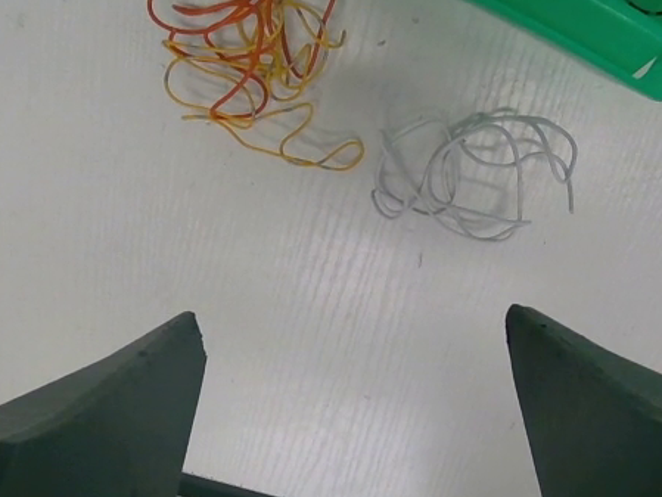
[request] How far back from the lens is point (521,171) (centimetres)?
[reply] Approximately 25.9 cm
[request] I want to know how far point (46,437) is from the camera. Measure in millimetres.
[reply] Approximately 77 mm
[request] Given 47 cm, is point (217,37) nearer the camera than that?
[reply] Yes
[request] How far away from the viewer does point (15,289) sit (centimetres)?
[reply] Approximately 31.0 cm
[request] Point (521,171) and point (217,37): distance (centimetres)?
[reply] Approximately 14.8 cm
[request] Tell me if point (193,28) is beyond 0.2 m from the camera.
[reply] Yes
